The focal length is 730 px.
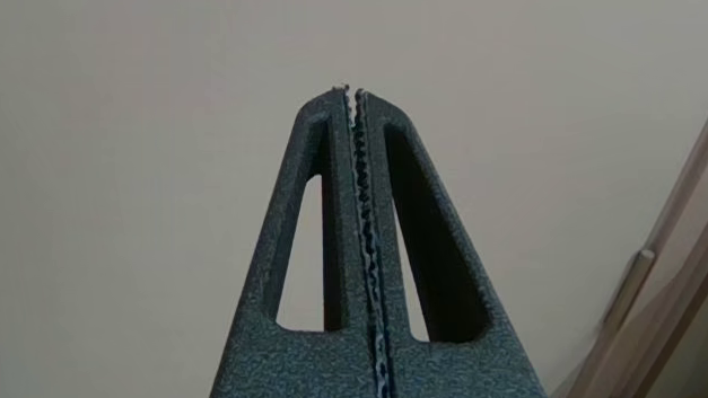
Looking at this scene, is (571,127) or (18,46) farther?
(571,127)

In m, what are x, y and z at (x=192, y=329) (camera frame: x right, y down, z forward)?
(-0.181, 0.143, 0.781)

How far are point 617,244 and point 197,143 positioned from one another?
0.456m

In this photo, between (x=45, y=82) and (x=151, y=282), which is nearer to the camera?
(x=45, y=82)

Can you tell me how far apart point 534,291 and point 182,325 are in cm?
39.0

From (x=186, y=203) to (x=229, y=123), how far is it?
0.327 ft

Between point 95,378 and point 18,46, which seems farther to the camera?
point 95,378

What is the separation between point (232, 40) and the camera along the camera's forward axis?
57.8 cm

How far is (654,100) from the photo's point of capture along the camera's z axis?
26.76 inches

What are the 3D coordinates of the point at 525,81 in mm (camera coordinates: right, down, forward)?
(145, -103, 647)

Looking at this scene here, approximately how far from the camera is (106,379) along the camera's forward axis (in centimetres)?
80.8

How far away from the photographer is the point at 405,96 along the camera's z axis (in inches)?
25.21

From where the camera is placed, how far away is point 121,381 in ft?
2.672

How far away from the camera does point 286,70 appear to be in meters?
0.605

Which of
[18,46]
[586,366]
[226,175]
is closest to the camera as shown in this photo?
[18,46]

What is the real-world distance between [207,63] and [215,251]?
0.216m

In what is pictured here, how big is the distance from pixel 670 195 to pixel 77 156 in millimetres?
581

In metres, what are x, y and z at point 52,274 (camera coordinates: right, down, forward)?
(-0.309, 0.078, 0.706)

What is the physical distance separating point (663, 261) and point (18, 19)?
0.676 metres

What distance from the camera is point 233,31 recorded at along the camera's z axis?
574 millimetres

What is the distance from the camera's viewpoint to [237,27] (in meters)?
0.573

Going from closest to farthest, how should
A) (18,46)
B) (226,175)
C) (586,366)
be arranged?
(18,46) → (226,175) → (586,366)

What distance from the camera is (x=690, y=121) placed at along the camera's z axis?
2.299 feet
